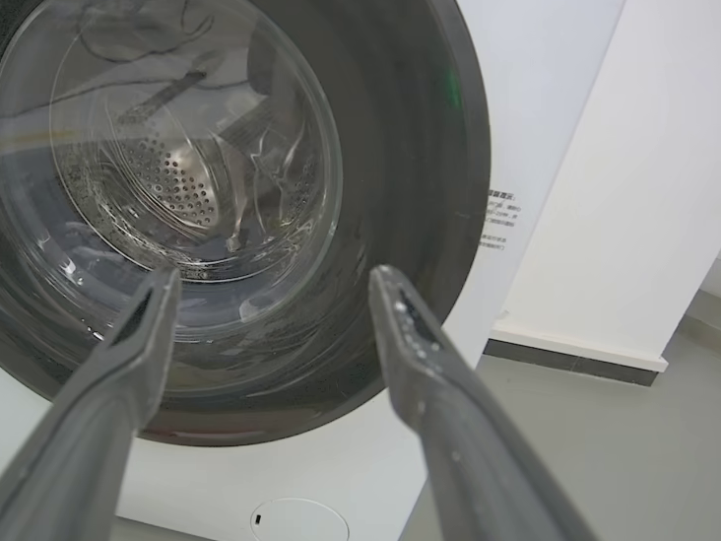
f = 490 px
Q1. what is the distance from camera to the spot at (629, 479) minus the distance to the spot at (526, 118)
Roughly is fine. Say it as you would aloud.
A1. fifty-five centimetres

Q2. The spot at (621, 107) vs the spot at (491, 308), which is nearer the lens?
A2. the spot at (491, 308)

Q3. Which is farther away in this picture, the spot at (71, 90) or the spot at (575, 345)?
A3. the spot at (575, 345)

Q4. Camera-to-spot at (570, 320) range? Roughly is fine. Say it as you would aloud.
A4. one hundred fifteen centimetres

